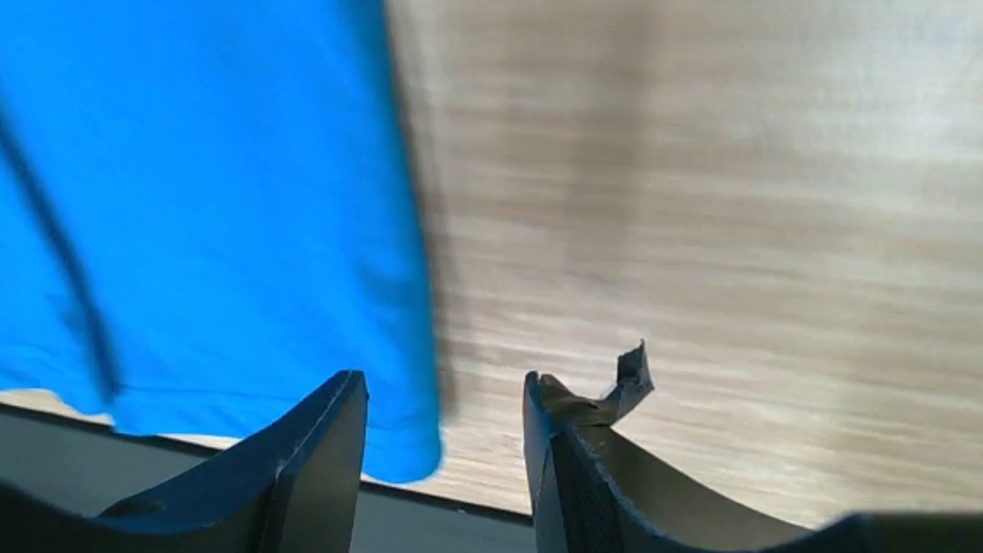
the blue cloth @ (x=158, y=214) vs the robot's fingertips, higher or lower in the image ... higher
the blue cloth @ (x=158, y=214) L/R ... left
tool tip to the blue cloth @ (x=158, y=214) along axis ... 6 centimetres
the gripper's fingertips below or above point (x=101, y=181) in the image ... below
